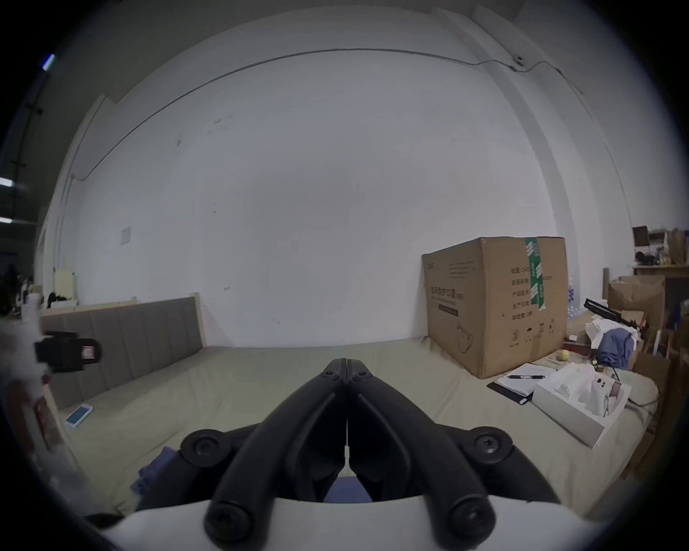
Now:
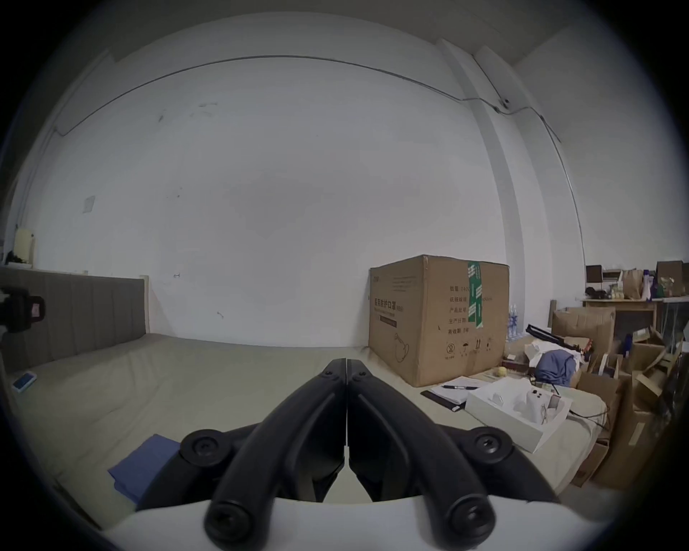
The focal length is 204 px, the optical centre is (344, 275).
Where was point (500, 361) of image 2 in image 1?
[562, 343]
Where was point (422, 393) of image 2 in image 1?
[488, 385]
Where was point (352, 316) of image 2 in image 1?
[409, 307]
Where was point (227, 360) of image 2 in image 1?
[287, 366]
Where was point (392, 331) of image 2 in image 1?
[453, 320]
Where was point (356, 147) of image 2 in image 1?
[386, 131]
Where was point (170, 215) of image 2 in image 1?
[210, 231]
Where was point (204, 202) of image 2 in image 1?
[242, 213]
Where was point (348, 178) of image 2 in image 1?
[384, 164]
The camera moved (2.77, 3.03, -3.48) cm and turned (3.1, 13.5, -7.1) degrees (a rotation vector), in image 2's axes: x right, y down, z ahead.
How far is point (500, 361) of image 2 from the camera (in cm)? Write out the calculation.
In image 1: (562, 343)
Lens distortion: too large to triangulate
Depth ~ 75.5 cm
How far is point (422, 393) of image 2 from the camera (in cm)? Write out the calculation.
In image 1: (488, 385)
Lens distortion: too large to triangulate
Depth ~ 60.5 cm
